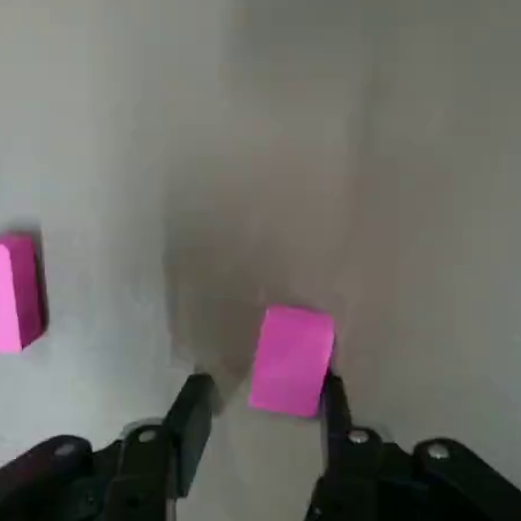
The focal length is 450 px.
the pink block measured length (centimeters) = 3.5
distance camera to the pink block (centimeters) = 14.2
the pink block width (centimeters) = 2.3
